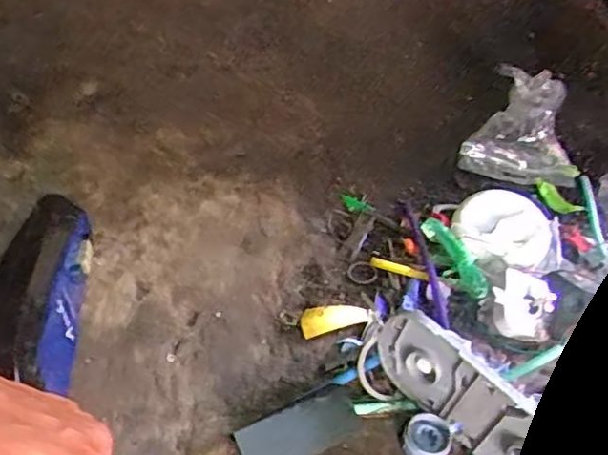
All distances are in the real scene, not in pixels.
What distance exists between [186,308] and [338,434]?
7.26 inches

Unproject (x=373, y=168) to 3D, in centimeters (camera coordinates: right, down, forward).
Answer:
(7.9, -6.7, 73.8)

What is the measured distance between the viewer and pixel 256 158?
751 millimetres

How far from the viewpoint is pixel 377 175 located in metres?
0.731

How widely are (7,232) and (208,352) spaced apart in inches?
9.92

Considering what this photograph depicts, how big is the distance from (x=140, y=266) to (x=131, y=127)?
0.718ft

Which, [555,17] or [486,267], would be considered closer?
[486,267]

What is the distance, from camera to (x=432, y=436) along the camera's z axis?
50.9cm

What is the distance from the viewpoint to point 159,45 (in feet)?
3.053

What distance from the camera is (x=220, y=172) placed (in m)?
0.733

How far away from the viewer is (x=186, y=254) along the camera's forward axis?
0.642 metres

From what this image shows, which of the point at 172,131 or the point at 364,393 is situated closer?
the point at 364,393

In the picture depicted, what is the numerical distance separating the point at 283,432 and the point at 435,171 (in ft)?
1.212

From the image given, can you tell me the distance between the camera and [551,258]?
64.5cm

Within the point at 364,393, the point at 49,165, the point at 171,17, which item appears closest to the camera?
the point at 364,393

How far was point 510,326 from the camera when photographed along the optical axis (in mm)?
548

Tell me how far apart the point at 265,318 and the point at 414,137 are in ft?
1.029

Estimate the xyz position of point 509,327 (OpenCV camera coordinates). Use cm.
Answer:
(17.3, 8.5, 54.7)

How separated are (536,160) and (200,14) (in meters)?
0.549

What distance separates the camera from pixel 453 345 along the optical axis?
1.554 feet

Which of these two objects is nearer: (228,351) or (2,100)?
(228,351)

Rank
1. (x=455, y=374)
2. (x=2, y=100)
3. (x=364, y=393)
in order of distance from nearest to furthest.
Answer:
(x=455, y=374) < (x=364, y=393) < (x=2, y=100)

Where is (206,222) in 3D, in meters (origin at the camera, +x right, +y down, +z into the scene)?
(-0.100, -0.005, 0.667)
